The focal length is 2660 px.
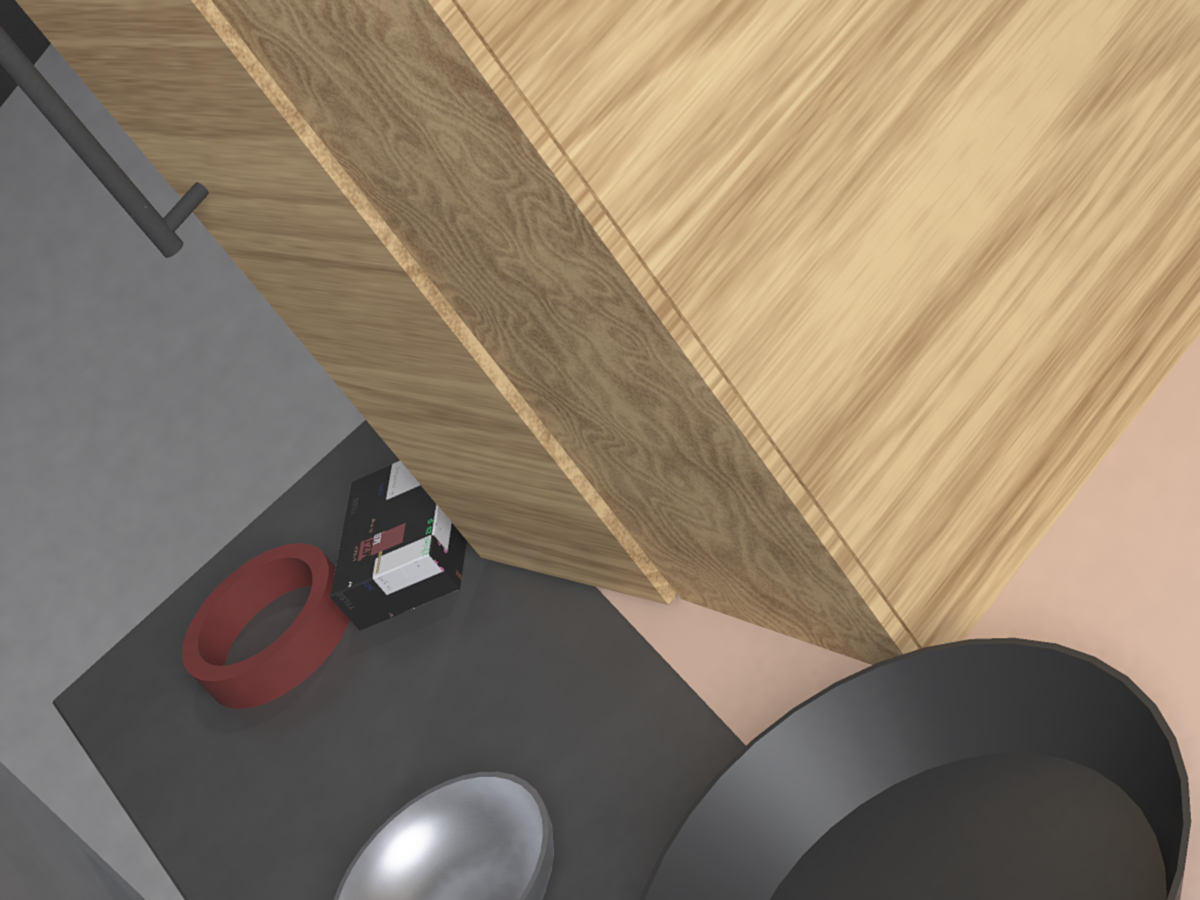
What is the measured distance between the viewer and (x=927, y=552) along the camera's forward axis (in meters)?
1.129

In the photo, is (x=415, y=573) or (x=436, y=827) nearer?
(x=436, y=827)

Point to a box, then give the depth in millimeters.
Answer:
(394, 549), 1395 millimeters

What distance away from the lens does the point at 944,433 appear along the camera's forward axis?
1123mm

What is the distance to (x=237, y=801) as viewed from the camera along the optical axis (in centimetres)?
136.5

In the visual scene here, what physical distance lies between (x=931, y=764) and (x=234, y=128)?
1.321ft

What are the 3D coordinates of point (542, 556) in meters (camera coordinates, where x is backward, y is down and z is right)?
(-1.333, 0.053, -0.029)

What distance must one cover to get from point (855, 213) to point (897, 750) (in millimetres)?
224

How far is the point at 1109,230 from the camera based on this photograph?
1.162m

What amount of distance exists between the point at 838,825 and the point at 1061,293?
0.250m

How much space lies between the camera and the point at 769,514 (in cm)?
111.1

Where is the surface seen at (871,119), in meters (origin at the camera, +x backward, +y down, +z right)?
(-1.069, -0.133, 0.109)

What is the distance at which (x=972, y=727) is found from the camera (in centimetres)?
108.9

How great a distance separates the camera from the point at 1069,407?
1.166 meters

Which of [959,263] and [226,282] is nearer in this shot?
[959,263]

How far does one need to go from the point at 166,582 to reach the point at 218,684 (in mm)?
1816

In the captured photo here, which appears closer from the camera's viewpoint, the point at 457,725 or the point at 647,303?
the point at 647,303

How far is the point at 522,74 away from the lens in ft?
3.164
